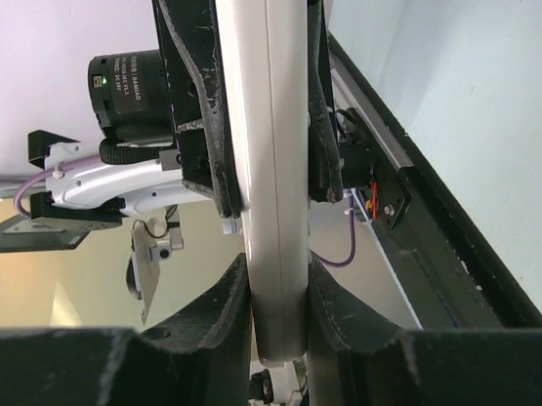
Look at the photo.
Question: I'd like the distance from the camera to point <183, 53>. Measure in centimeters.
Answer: 12.1 centimeters.

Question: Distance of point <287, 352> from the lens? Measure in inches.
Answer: 4.4 inches.

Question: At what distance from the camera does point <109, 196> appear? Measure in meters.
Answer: 0.387 meters.

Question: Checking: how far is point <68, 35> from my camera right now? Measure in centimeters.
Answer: 62.0 centimeters.

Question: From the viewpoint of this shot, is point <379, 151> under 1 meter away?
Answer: Yes.

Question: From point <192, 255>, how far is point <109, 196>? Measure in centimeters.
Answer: 66.2 centimeters.

